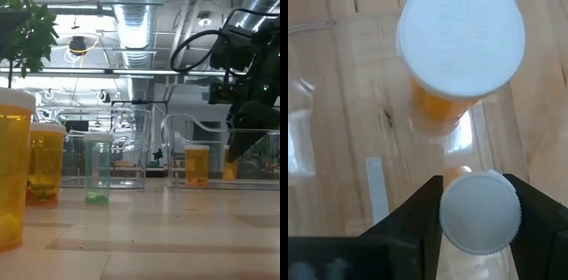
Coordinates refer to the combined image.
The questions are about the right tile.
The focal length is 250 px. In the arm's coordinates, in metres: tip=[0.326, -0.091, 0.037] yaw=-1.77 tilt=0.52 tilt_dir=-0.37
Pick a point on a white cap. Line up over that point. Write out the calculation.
White cap: at (479, 211)
Where the gripper would land: (464, 184)
Error right in the picture ≈ 0.000 m
Error up in the picture ≈ -0.009 m
Picture right, in the arm's axes = (cos(yaw), sin(yaw)) = (cos(-1.77), sin(-1.77)) = (-0.198, -0.980)
Picture up, in the arm's axes = (-sin(yaw), cos(yaw)) = (0.980, -0.198)
Move = error right × picture right + error up × picture up = 0.000 × (-0.198, -0.980) + (-0.009) × (0.980, -0.198) = (-0.009, 0.002) m
Goal = tip + move = (0.326, -0.091) + (-0.009, 0.002) = (0.317, -0.089) m
Distance to move = √((-0.009)² + 0.002²) = 0.009 m
Already lined up (within 0.02 m)? 0.009 < 0.02, so yes
